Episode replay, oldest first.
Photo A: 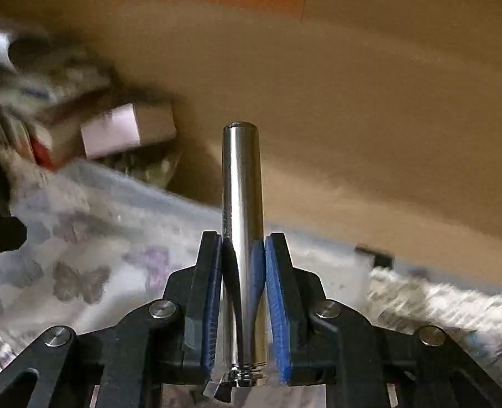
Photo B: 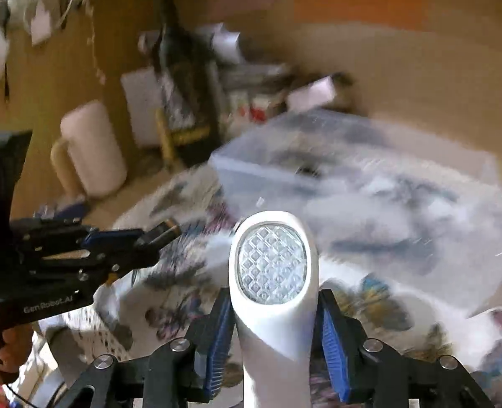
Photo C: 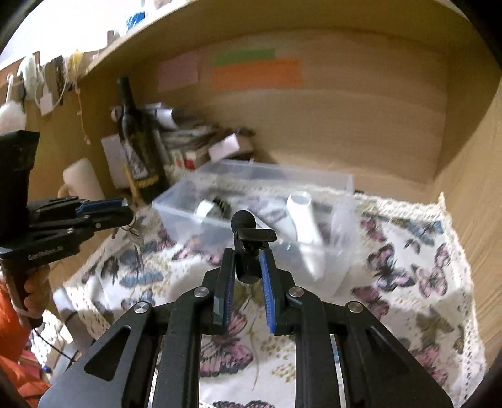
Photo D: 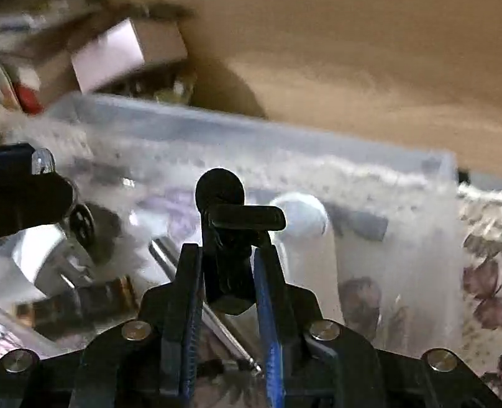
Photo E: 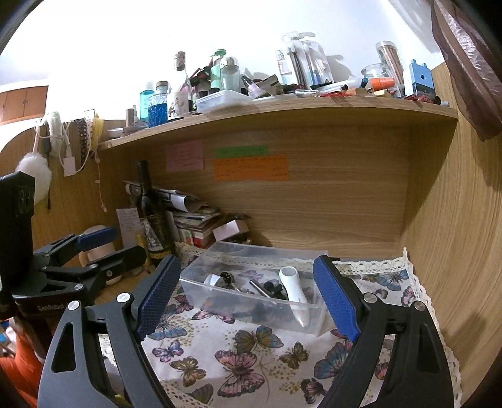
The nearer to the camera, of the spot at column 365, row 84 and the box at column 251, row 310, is the spot at column 365, row 84.
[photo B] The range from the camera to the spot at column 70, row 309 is 11.3 cm.
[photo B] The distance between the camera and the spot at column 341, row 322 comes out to 8.3 cm.
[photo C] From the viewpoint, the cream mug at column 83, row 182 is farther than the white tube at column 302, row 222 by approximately 5.7 cm.
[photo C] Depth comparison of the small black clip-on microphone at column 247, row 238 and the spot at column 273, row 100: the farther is the spot at column 273, row 100.
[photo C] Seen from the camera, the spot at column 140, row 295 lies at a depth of 21.3 cm.
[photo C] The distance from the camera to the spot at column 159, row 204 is 25.9 cm.
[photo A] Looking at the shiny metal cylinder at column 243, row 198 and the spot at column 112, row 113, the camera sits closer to the shiny metal cylinder at column 243, row 198.
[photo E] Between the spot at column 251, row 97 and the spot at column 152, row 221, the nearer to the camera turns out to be the spot at column 251, row 97.
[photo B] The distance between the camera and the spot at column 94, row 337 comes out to 17.3 cm.
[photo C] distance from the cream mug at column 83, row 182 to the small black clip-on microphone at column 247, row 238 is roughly 41.4 cm
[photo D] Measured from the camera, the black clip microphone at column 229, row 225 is 12.4 cm away.
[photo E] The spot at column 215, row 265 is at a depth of 47.0 cm.
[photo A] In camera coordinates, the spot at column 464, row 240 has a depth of 31.8 cm.
